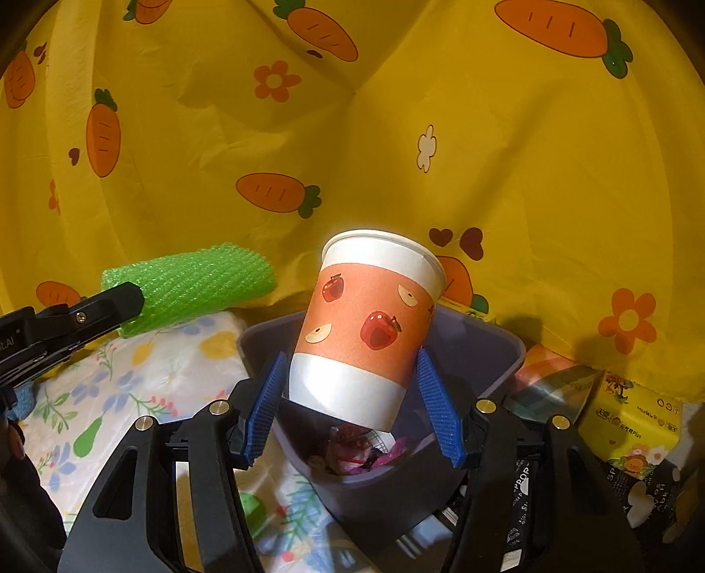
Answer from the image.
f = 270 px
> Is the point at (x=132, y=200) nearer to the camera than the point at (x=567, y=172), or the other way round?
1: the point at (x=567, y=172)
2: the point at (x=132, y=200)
1
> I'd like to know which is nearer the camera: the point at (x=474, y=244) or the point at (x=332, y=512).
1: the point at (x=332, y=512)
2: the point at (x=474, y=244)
1
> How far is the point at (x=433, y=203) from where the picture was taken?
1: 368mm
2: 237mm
1
